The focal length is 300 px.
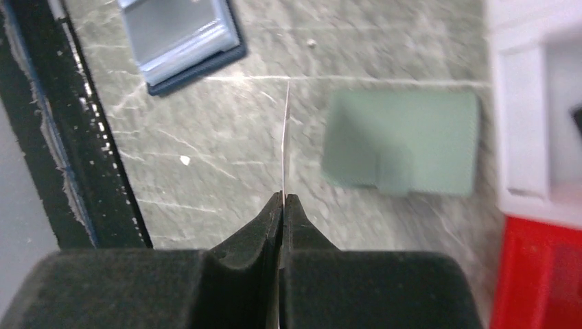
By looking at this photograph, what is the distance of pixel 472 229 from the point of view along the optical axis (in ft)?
0.775

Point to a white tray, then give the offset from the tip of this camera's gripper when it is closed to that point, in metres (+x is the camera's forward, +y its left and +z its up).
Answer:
(528, 116), offset (0.031, -0.148, 0.047)

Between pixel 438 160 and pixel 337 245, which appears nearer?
pixel 438 160

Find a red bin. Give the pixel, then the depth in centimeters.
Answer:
[536,275], 19.1 centimeters

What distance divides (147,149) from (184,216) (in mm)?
77

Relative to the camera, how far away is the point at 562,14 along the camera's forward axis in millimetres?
156

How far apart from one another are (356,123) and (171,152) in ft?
0.602

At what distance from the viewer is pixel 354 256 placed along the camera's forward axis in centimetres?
3.3

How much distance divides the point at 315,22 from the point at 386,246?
0.648ft

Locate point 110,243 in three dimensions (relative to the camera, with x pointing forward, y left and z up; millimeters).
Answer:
(326, 205, -89)

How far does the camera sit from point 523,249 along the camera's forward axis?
0.644 feet

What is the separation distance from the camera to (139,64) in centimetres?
26.4

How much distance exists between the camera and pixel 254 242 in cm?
8.4

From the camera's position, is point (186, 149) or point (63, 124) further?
point (63, 124)

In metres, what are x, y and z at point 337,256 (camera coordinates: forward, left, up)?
(0.033, -0.005, -0.010)

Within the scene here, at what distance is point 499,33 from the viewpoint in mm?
185

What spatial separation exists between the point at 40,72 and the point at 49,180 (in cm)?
11.8

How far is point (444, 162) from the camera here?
0.672 feet
